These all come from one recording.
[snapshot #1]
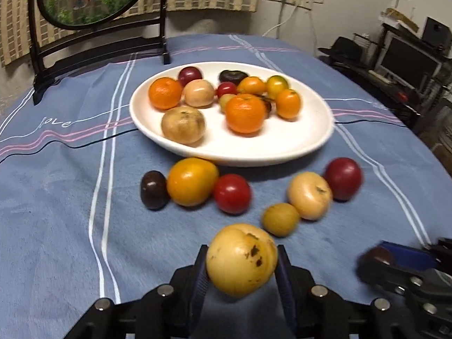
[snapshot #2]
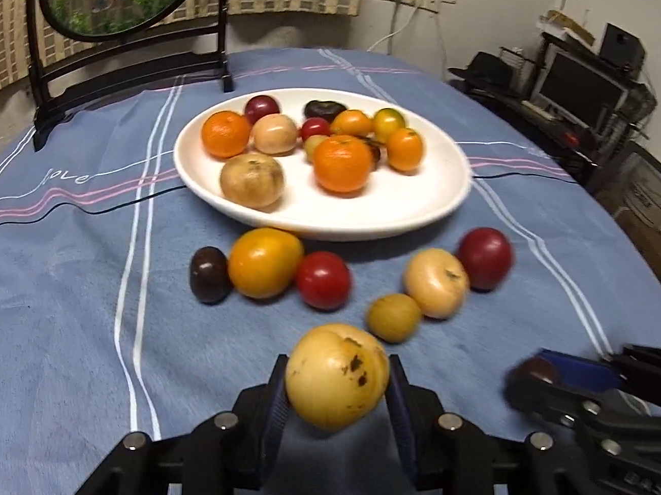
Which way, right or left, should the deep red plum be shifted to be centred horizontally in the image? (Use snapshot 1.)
Left
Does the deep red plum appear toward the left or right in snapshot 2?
Right
